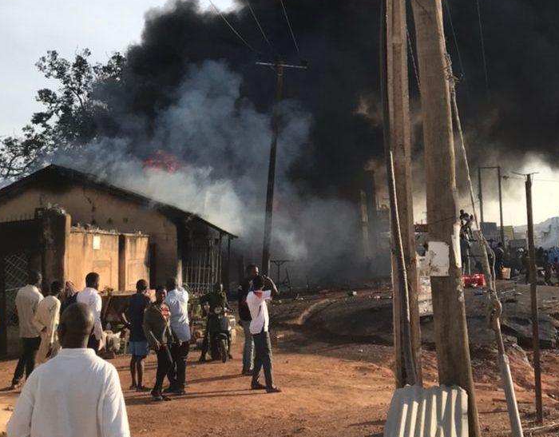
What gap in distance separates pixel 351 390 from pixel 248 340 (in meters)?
1.82

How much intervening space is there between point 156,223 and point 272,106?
10835mm

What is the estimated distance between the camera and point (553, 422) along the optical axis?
18.0 feet

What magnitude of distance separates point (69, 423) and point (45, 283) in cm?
1100

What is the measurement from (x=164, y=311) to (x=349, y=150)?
69.3 ft

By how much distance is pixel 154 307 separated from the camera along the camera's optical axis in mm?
8205

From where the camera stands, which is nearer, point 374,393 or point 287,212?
point 374,393

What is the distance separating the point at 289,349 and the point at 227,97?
17.9 metres

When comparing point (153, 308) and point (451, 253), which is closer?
point (451, 253)

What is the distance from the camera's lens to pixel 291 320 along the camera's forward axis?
16.2 metres

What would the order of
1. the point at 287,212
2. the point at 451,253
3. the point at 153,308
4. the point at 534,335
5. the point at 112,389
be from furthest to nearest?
the point at 287,212 > the point at 153,308 > the point at 534,335 > the point at 451,253 > the point at 112,389

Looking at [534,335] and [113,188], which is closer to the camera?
[534,335]

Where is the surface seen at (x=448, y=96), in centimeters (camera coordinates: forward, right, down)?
(494, 136, -99)

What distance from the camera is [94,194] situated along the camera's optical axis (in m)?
20.0

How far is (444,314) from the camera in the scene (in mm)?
4786

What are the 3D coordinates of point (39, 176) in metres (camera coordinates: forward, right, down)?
(20.32, -7.72, -1.33)

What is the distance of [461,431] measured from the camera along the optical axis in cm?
408

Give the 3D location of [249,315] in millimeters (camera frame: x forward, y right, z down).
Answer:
(8888, -431, 1397)

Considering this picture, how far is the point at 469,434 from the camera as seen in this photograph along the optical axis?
4699mm

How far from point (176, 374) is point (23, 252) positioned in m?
6.18

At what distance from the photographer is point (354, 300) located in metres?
17.1

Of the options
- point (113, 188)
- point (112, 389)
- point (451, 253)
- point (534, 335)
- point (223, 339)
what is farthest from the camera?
point (113, 188)

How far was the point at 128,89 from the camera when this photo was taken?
3143 cm
